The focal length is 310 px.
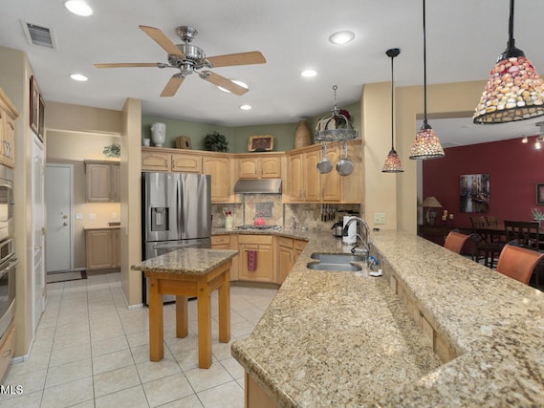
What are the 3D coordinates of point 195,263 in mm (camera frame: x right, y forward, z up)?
(-639, 2549, -493)

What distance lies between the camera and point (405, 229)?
354cm

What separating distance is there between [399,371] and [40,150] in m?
4.06

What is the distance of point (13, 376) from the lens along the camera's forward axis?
7.69ft

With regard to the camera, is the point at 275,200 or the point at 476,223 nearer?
the point at 275,200

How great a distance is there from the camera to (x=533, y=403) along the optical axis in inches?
22.3

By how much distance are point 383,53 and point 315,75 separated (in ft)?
2.28

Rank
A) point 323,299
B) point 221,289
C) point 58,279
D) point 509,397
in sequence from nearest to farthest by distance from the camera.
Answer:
point 509,397 < point 323,299 < point 221,289 < point 58,279

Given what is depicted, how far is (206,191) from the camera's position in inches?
174

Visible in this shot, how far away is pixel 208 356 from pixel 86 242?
4176 mm

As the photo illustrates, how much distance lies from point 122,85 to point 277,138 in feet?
8.37

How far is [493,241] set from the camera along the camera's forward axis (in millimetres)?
6744

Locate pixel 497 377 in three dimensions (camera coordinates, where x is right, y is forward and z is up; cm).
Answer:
(46, 65, -36)

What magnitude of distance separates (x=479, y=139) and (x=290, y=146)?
4.63m

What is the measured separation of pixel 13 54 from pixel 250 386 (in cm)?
316

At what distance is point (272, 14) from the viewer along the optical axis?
2.13 m

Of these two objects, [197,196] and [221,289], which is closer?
[221,289]

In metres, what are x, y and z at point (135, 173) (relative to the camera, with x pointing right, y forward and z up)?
(-1.77, 3.92, 0.39)

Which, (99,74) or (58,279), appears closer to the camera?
(99,74)

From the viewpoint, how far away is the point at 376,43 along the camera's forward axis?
2.54 m

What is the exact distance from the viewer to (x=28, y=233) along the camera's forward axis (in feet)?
8.86

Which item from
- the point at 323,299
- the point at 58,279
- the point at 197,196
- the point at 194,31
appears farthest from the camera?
the point at 58,279

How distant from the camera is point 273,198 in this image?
5219 mm
